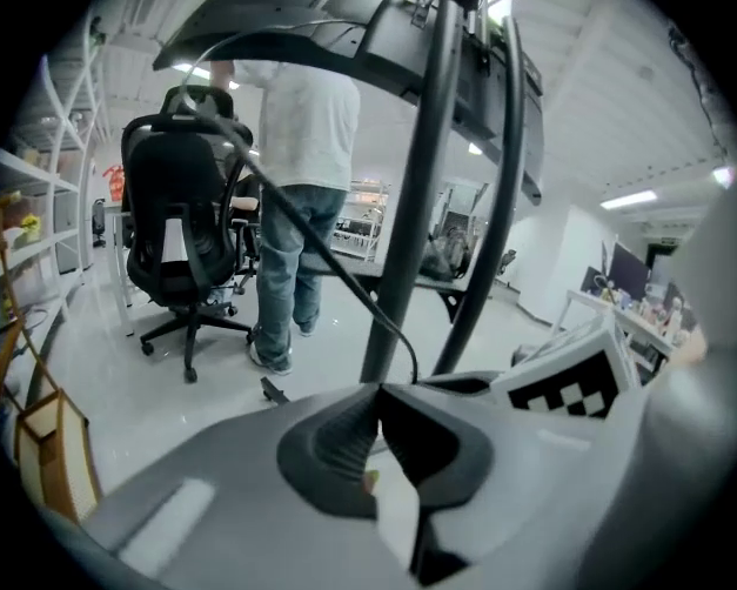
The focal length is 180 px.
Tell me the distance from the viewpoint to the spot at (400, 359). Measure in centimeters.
Approx. 108.6cm.
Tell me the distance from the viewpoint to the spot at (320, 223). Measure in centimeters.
Approx. 73.0cm.
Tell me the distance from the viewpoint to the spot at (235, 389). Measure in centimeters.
Approx. 61.8cm.
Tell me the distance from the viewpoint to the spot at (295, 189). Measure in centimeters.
Approx. 53.2cm.
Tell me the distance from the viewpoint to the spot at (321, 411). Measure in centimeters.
Approx. 6.8cm.
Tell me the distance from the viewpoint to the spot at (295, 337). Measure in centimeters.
Approx. 106.4cm.
